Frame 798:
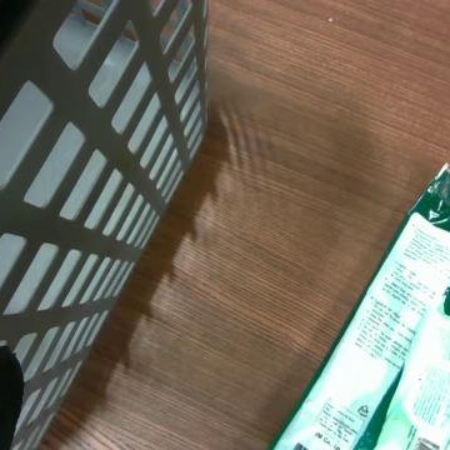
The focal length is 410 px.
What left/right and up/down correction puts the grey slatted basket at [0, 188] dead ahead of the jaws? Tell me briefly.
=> Just 7.2 cm to the left and 3.1 cm up.
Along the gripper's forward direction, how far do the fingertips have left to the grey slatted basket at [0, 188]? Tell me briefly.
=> The grey slatted basket at [0, 188]: 3.8 cm.
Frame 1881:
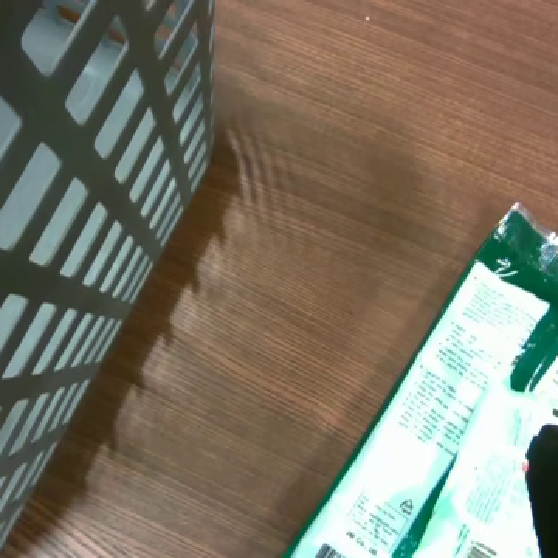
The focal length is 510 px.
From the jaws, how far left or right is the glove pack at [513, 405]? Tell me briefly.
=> Should be 13.8 cm to the right.
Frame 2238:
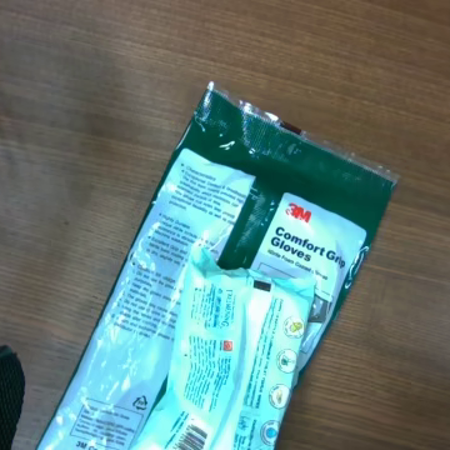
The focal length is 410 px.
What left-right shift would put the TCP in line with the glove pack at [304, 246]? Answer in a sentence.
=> My estimate is 3.3 cm to the right.
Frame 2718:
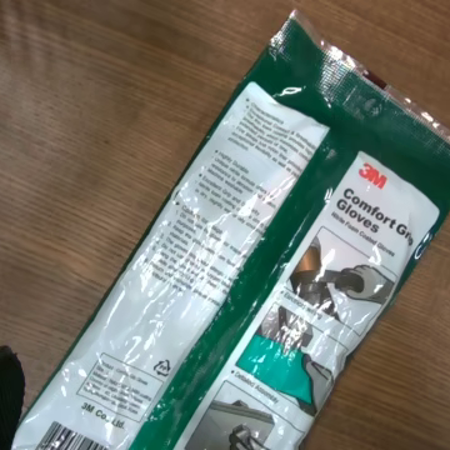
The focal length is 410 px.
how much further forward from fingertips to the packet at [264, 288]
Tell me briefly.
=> Estimated 10.7 cm.
